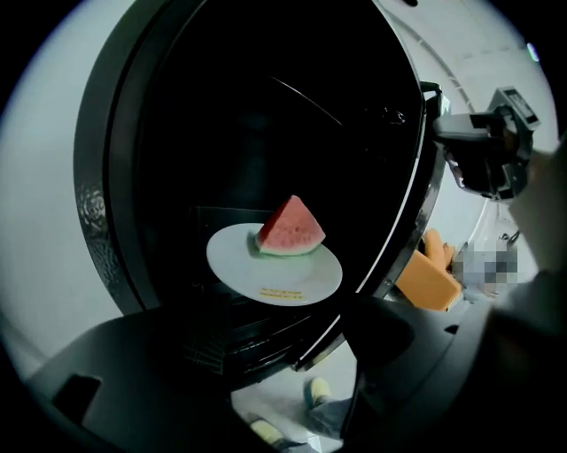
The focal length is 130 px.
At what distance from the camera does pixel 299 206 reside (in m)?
0.158

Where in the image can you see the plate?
(266, 265)

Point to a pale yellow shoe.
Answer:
(317,389)

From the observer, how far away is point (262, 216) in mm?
345

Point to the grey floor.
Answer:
(283, 412)

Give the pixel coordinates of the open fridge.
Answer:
(266, 115)

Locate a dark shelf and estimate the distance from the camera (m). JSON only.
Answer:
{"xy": [208, 217], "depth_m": 0.268}

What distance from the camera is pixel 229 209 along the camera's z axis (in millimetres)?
294

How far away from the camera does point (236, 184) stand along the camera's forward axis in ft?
0.923

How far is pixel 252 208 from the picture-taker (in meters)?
0.326
